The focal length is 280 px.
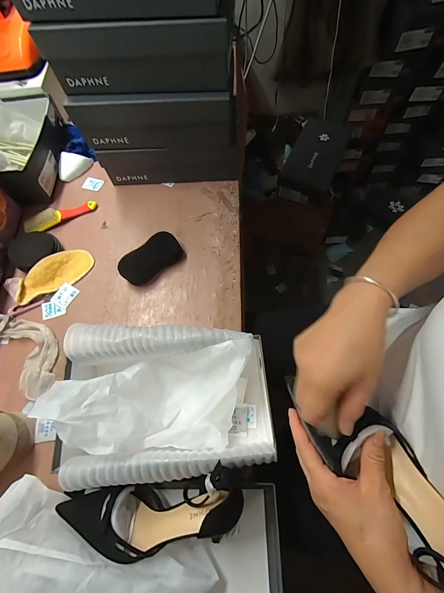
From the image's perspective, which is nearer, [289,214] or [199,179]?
[199,179]

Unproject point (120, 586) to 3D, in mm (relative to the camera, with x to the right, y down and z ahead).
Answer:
(-119, 339, 332)

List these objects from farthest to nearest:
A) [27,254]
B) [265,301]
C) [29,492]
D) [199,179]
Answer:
[265,301], [199,179], [27,254], [29,492]

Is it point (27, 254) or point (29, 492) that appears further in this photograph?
point (27, 254)

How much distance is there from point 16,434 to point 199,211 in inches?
20.52

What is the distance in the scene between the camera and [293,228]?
1.07 meters

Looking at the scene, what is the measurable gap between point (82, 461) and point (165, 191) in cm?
54.9

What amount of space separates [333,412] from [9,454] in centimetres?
46.6

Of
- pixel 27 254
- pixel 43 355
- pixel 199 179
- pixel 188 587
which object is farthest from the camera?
pixel 199 179

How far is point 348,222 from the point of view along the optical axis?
1386 millimetres

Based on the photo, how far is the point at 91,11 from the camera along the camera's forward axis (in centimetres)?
40.2

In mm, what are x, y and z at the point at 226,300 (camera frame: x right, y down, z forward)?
(9, 7, 548)

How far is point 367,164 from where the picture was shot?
4.435ft

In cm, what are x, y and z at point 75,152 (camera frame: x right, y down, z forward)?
(-35.2, -34.5, 68.0)

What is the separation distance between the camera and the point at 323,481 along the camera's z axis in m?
0.27

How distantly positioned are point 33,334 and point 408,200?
1.59 metres

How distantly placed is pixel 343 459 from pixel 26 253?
25.33 inches

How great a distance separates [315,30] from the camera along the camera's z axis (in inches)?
33.26

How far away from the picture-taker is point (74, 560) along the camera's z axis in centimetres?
34.0

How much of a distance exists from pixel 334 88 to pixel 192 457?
1.35 metres

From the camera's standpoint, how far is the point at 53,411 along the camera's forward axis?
0.35m

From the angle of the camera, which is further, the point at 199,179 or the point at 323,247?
the point at 323,247

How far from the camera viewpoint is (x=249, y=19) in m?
0.81
